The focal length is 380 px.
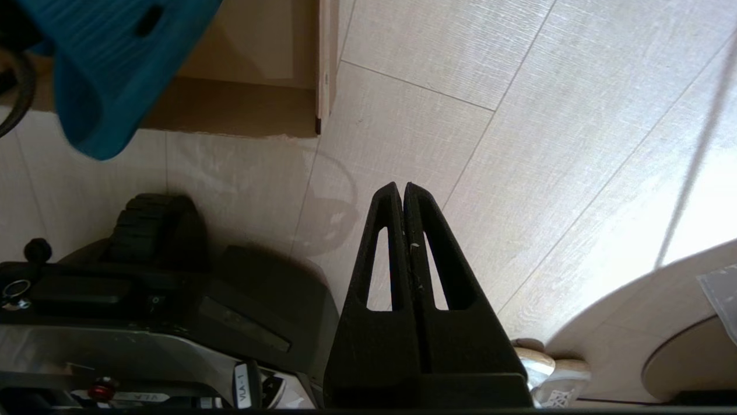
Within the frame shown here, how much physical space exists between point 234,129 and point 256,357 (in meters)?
0.235

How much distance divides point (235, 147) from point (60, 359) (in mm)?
299

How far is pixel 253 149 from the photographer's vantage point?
51.5 cm

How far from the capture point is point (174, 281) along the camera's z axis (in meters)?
0.411

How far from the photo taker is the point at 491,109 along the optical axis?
466mm

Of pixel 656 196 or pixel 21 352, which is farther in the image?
pixel 656 196

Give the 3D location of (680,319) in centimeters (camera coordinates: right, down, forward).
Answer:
(57.4, 20.6, 69.1)

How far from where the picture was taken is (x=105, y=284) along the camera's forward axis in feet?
1.287

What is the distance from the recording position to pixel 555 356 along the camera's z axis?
77.4cm

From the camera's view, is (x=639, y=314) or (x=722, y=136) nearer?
(x=722, y=136)

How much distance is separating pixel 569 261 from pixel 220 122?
55.6 cm

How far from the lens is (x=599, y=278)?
2.086ft

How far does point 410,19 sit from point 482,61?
0.313 feet

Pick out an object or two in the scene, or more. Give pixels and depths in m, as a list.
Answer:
- small white tag [246,389]: 0.370 m

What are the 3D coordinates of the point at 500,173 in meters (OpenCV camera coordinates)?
(0.181, -0.046, 0.521)

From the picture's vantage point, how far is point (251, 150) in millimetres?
517

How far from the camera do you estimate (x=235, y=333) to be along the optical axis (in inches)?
15.82
